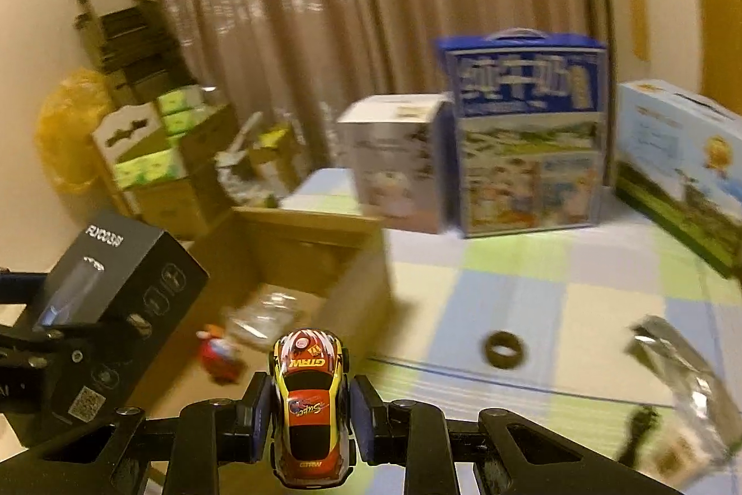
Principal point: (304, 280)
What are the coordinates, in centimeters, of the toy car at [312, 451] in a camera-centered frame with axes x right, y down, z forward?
(0.1, 5.2, 12.4)

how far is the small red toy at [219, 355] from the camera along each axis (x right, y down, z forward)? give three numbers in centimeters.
(-10.2, 8.1, 46.0)

